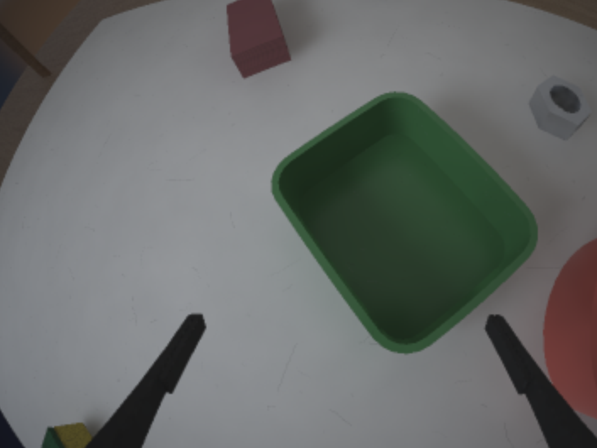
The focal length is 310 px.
Q1. Give the depth of the block @ 256,34 relative to the camera. Use millimetres. Number only.
A1. 220

Q2. please estimate depth for the nut @ 564,98
Use millimetres. Number only.
A2. 152

Q3. Estimate the distance from the camera to the tray @ 405,218. Use millimetres. Number only.
A3. 167

Q4. Given the surface at 251,330 and the surface at 361,374, return the one farther from the camera.
A4. surface at 251,330

